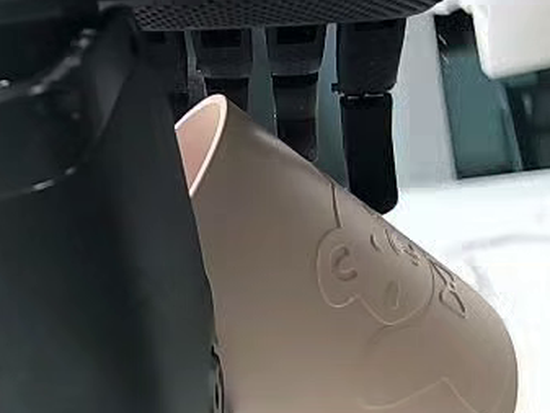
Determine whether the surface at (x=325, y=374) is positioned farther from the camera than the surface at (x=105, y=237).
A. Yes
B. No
A. Yes
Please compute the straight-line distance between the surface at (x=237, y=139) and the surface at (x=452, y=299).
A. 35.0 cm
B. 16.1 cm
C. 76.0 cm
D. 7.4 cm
D. 7.4 cm
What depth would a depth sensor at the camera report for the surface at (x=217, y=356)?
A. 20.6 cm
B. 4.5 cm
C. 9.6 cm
C. 9.6 cm
